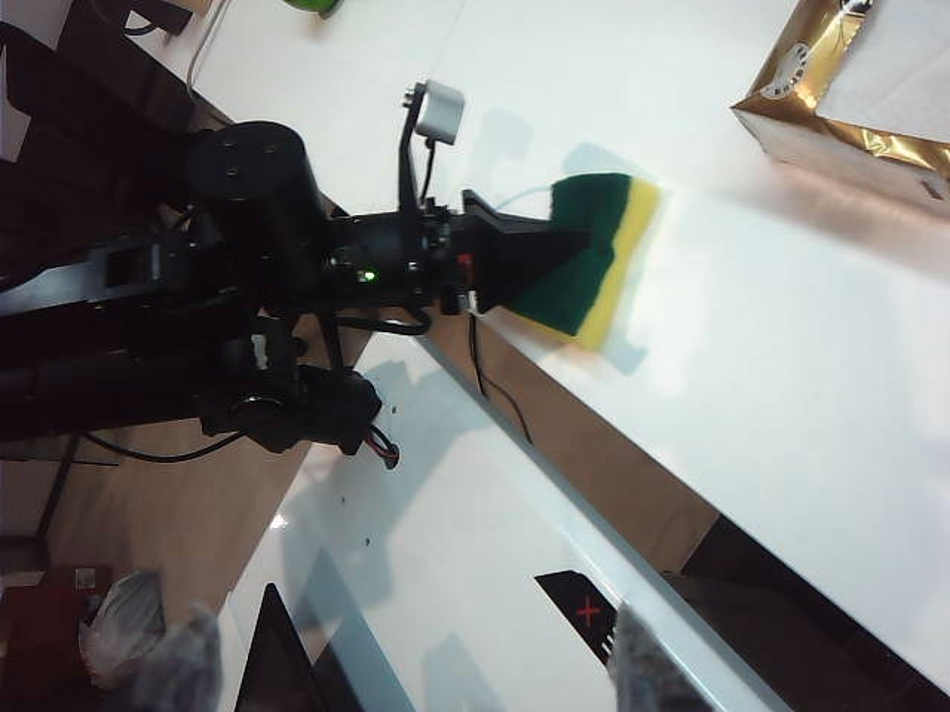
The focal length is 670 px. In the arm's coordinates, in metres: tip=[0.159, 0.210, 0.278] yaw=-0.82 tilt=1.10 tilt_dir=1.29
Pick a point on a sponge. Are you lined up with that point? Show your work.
Sponge: pixel (607, 252)
Going straight down, the gripper lands at: (927, 600)
Offset right in the image ≈ -0.136 m
Offset up in the image ≈ 0.195 m
Image right, in the arm's axes = (cos(yaw), sin(yaw)) = (cos(-0.82), sin(-0.82)) = (0.682, -0.731)
Image up, in the arm's axes = (-sin(yaw), cos(yaw)) = (0.731, 0.682)
Move = offset right * image right + offset up * image up = -0.136 * (0.682, -0.731) + 0.195 * (0.731, 0.682) = (0.050, 0.232) m
New position = tip + move = (0.159, 0.210) + (0.050, 0.232) = (0.209, 0.442) m
Length of the move = sqrt(0.050^2 + 0.232^2) = 0.237 m
Lined up (within 0.02 m)? 0.237 >= 0.02, so no
